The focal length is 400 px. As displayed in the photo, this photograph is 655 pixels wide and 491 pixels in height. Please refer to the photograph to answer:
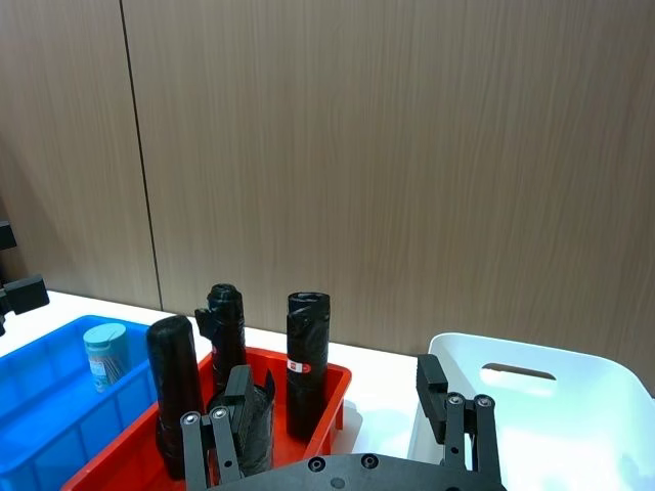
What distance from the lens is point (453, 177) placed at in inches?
20.53

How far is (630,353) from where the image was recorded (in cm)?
51.7

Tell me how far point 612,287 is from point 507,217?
156 mm

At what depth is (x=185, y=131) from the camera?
2.046 feet

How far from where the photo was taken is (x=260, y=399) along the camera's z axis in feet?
0.90

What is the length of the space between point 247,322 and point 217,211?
0.20 meters

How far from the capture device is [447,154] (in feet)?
1.69

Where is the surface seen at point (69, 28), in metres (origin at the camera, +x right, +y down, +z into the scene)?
(-0.402, -0.342, 0.625)

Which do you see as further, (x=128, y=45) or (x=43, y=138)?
(x=43, y=138)

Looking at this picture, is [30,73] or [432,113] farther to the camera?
[30,73]

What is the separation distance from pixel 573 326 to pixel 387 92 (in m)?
0.39

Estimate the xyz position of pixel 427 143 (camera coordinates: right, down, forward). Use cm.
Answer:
(13.1, -13.3, 52.0)

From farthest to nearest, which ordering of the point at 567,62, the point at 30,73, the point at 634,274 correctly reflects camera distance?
1. the point at 30,73
2. the point at 634,274
3. the point at 567,62

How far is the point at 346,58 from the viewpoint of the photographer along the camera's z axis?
52.0 centimetres

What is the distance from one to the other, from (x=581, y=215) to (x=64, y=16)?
796 mm

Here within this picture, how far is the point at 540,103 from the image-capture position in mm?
466

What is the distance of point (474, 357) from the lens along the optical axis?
447mm
